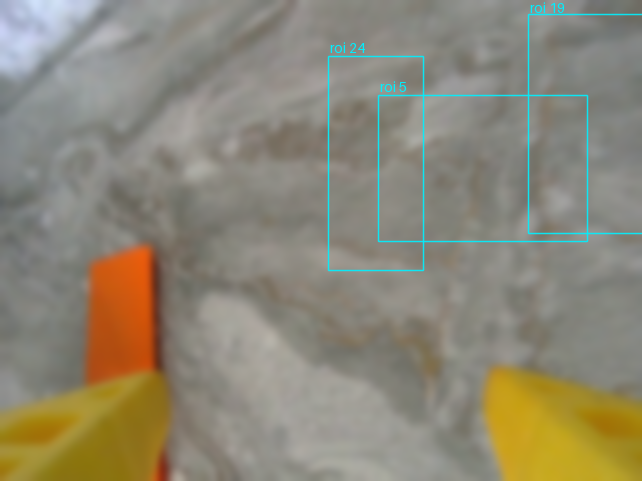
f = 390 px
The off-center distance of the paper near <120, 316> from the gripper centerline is sixteen centimetres left.
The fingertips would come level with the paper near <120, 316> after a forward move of eighteen centimetres.
